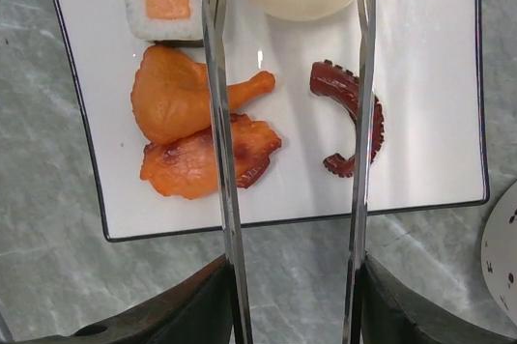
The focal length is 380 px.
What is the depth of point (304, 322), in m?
0.25
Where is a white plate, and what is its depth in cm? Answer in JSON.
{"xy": [430, 163], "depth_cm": 20.4}
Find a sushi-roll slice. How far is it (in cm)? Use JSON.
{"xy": [163, 13], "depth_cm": 18.0}
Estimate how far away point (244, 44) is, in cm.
20.1
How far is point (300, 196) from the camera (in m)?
0.22
